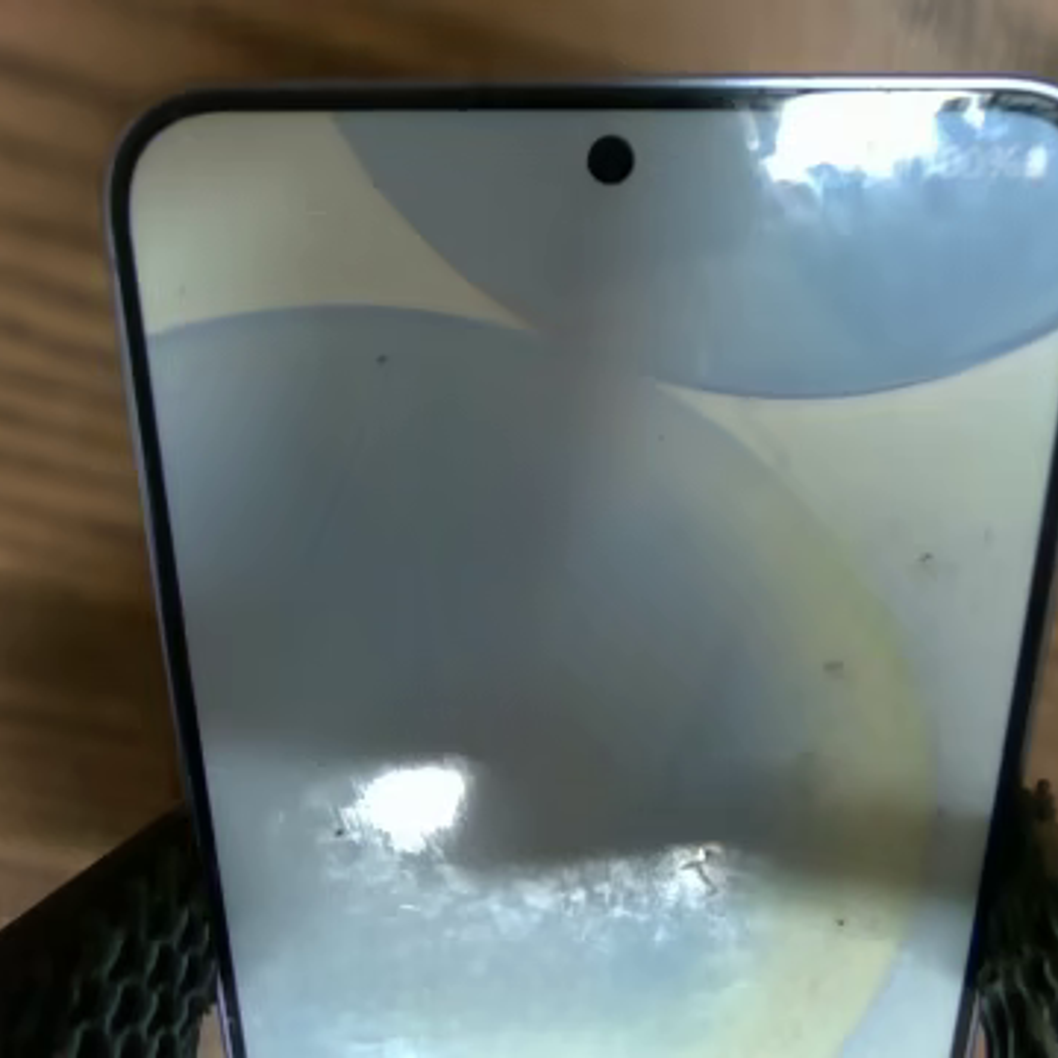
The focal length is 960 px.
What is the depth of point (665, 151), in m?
0.065
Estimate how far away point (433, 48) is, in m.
0.075
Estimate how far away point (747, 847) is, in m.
0.083
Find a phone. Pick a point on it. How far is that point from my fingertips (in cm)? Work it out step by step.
Where the fingertips would meet: pixel (554, 868), depth ≈ 9.5 cm
Phone: pixel (609, 357), depth ≈ 6.8 cm
Ahead = object depth − fingertip depth = 6.8 − 9.5 = -2.7 cm
Right of the fingertips ≈ 0.4 cm
Down from the fingertips ≈ -4.6 cm
Distance = √(ahead² + right² + down²) = √((-2.7)² + 0.4² + (-4.6)²) = 5.3 cm
